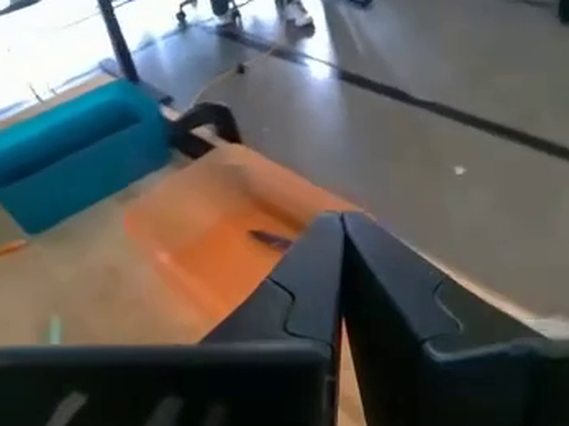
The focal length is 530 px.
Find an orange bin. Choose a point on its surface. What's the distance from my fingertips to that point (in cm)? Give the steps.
Where the fingertips would meet: pixel (347, 232), depth ≈ 10.9 cm
Orange bin: pixel (232, 195), depth ≈ 51.5 cm
Ahead = object depth − fingertip depth = 51.5 − 10.9 = 40.6 cm
Right of the fingertips ≈ -7.3 cm
Down from the fingertips ≈ 3.4 cm
Total distance = √(ahead² + right² + down²) = √(40.6² + (-7.3)² + 3.4²) = 41.4 cm
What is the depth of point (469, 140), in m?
1.97
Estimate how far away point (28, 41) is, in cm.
346.2
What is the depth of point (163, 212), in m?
0.47
